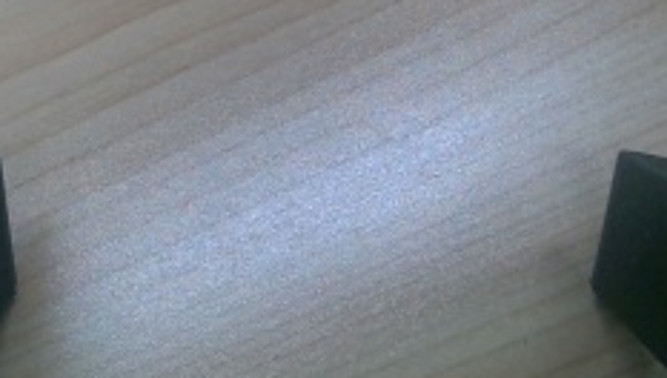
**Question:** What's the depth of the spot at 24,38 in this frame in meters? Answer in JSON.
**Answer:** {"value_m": 0.142}

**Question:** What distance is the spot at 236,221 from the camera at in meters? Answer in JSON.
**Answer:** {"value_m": 0.132}

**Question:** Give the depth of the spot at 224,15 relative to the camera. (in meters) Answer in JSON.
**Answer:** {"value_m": 0.152}

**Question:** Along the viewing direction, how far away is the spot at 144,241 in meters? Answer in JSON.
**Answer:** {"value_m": 0.127}

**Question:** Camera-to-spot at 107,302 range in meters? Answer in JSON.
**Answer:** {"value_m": 0.122}

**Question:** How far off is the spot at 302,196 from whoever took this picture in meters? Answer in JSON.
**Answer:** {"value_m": 0.136}

